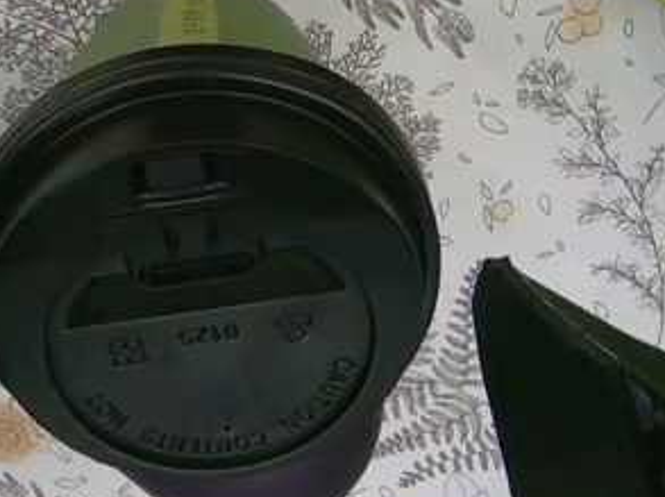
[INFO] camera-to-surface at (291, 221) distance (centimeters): 14.3
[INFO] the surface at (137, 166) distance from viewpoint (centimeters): 13.4
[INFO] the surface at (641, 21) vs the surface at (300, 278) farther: surface at (641, 21)
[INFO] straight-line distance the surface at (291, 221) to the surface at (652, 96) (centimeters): 18.1
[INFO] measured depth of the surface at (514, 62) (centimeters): 27.0
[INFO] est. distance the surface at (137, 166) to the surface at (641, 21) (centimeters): 19.0
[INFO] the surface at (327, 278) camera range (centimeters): 15.1
